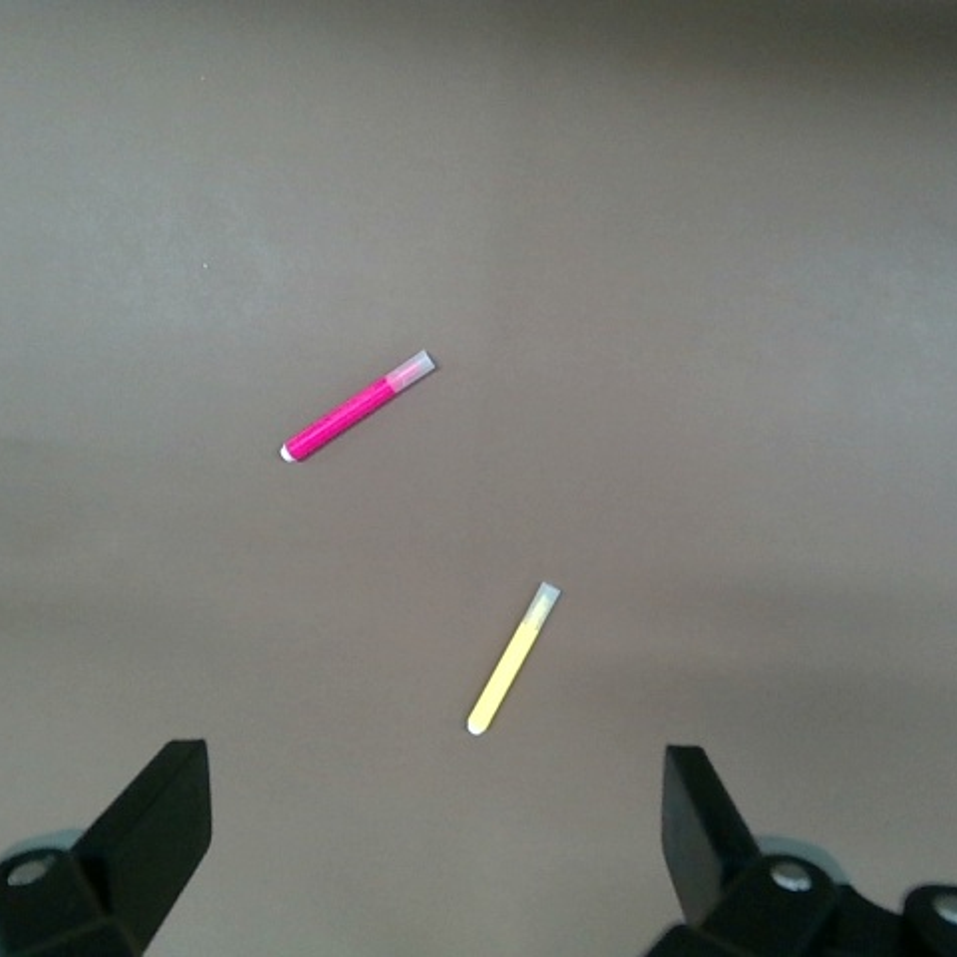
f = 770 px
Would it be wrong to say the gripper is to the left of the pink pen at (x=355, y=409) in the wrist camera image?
yes
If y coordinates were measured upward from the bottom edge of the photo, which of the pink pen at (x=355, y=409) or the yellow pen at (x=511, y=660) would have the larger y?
the pink pen
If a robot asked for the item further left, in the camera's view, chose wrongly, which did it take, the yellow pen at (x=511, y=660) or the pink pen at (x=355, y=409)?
the yellow pen
